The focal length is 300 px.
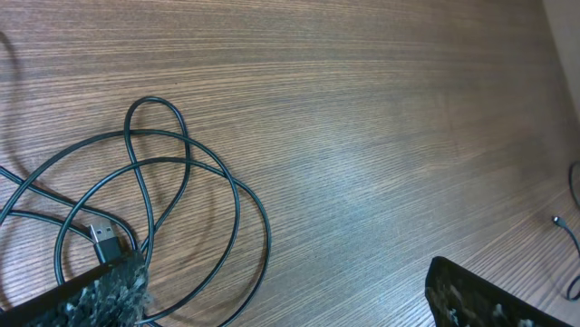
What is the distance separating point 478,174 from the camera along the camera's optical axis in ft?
1.377

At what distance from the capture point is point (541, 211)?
497 millimetres

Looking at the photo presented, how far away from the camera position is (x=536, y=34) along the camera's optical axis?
60.9 cm

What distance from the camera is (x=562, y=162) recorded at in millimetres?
572

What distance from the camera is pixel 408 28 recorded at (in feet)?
1.284

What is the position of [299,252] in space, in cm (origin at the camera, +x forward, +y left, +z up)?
(26.0, -0.8, -7.7)

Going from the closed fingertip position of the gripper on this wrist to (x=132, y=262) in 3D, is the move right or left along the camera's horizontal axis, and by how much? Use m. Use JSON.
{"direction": "left", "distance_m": 0.046}

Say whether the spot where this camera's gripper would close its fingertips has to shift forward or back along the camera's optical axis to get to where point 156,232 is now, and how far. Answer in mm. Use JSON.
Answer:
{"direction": "forward", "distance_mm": 112}

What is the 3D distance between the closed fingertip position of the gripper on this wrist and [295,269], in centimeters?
17.1

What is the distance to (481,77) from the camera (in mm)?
468

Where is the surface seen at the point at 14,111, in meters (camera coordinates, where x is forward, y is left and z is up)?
(0.180, 0.171, 0.033)

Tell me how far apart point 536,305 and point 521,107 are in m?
0.327

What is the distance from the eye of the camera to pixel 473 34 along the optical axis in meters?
0.476

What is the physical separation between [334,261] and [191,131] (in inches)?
6.82

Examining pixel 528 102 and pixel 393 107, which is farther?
pixel 528 102

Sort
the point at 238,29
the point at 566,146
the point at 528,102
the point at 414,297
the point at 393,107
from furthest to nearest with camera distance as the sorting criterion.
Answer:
the point at 566,146, the point at 528,102, the point at 393,107, the point at 414,297, the point at 238,29

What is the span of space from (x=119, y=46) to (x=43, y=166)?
0.098m

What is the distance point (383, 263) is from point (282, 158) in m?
0.156

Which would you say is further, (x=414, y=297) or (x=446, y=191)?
(x=446, y=191)

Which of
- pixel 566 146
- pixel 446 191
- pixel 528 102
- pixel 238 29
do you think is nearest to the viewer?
pixel 238 29

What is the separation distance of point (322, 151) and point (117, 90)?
17.9 cm

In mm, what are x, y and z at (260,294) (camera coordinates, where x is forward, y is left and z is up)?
(237, 24, -105)

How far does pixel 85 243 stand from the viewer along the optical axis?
187 mm

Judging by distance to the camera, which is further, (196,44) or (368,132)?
(368,132)

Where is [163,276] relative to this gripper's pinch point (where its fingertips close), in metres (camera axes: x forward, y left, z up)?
(0.110, 0.088, -0.045)

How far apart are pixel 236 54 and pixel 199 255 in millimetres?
172

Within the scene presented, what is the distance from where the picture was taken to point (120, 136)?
0.206 meters
